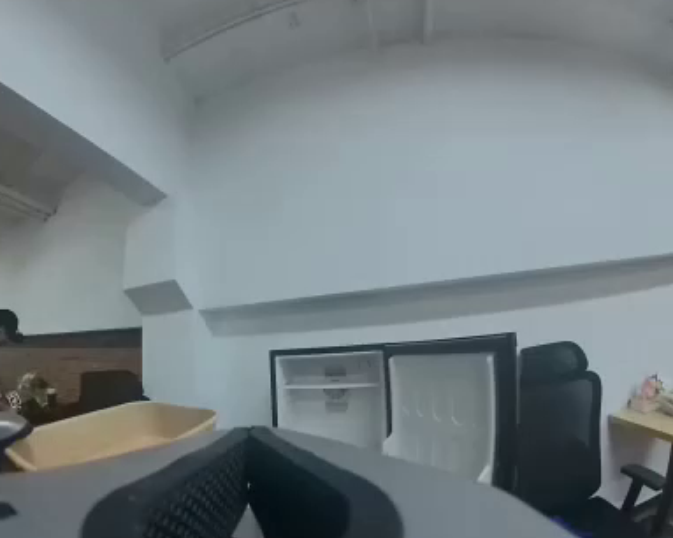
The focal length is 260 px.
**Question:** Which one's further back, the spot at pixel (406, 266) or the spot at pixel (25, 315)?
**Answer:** spot at pixel (25, 315)

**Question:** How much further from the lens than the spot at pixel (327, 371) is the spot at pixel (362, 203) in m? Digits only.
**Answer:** 0.26

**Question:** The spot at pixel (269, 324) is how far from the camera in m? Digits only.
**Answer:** 1.36

